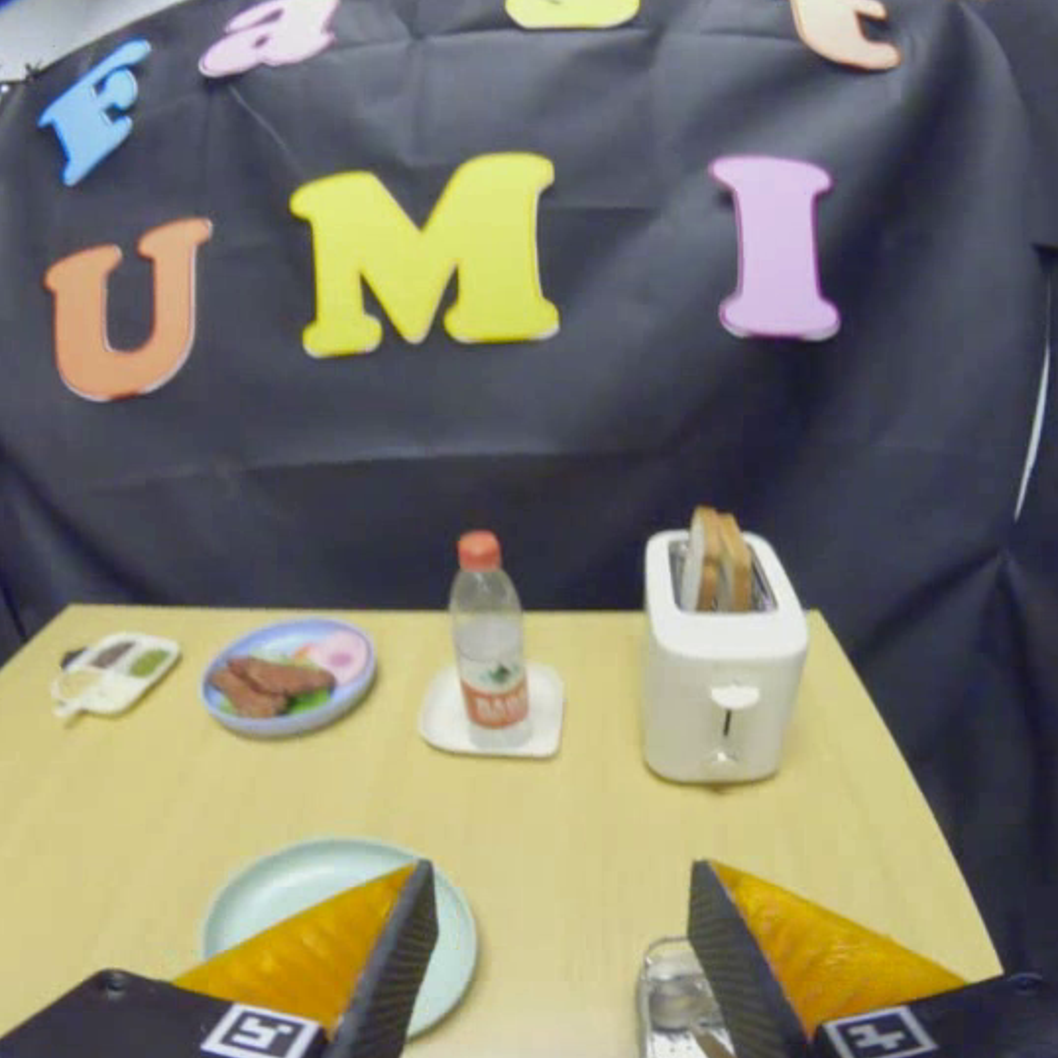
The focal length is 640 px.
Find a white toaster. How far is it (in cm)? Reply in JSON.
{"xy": [724, 659], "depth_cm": 45.3}
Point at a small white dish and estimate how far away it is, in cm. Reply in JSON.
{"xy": [445, 728], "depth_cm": 60.7}
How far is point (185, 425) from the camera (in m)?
0.798
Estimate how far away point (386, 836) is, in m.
0.487
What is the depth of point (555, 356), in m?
0.774
